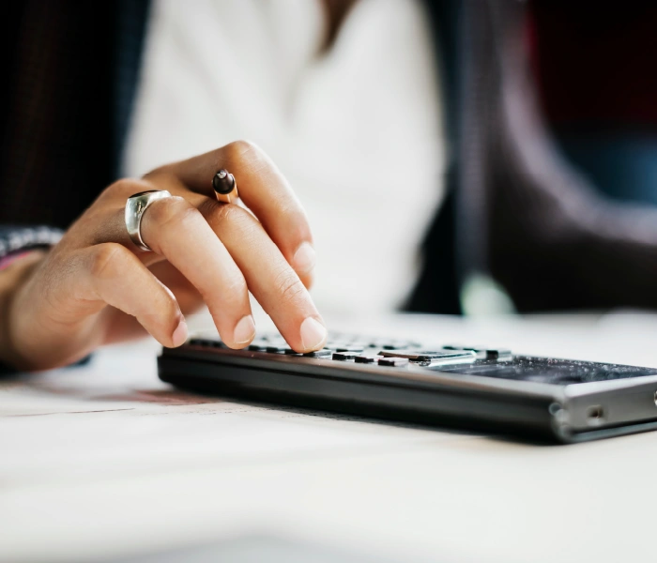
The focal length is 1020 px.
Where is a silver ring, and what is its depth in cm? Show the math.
Pixel: (138, 214)
Edge pixels: (132, 241), (147, 191)
Size in pixels = √((147 − 132)² + (241 − 191)²) = 52 px
True size ≈ 1.8 cm
Depth = focal length × true size ÷ size in pixels = 1020 × 1.8 ÷ 52 = 35.3 cm
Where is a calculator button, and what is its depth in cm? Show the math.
Pixel: (433, 356)
Edge pixels: (379, 354), (476, 357)
Size in pixels = √((476 − 379)² + (357 − 354)²) = 97 px
True size ≈ 3.1 cm
Depth = focal length × true size ÷ size in pixels = 1020 × 3.1 ÷ 97 = 32.6 cm
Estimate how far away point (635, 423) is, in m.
0.293
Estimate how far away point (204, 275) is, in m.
0.344
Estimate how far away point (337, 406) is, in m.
0.317
